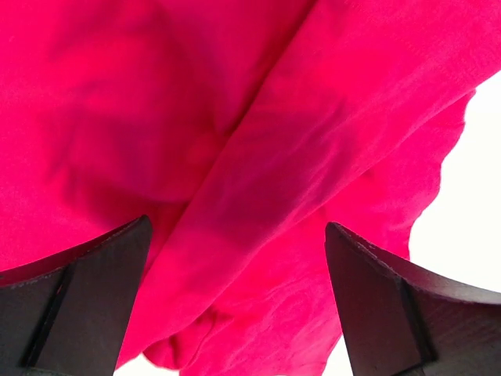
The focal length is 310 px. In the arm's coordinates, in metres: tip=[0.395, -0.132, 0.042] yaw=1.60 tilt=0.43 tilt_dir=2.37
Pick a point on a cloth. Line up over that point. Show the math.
Cloth: pixel (244, 123)
Spot straight below the gripper: (229, 210)
Gap right in the image ≈ 0.008 m
Gap up in the image ≈ 0.047 m
Image right, in the arm's axes = (cos(yaw), sin(yaw)) = (cos(1.60), sin(1.60)) = (-0.029, 1.000)
Image up, in the arm's axes = (-sin(yaw), cos(yaw)) = (-1.000, -0.029)
Move = gap right * image right + gap up * image up = 0.008 * (-0.029, 1.000) + 0.047 * (-1.000, -0.029) = (-0.047, 0.007) m
Target = tip + move = (0.395, -0.132) + (-0.047, 0.007) = (0.348, -0.125) m
Distance to move = sqrt((-0.047)^2 + 0.007^2) = 0.048 m
Lined up to begin with (within 0.02 m)? 0.048 >= 0.02, so no
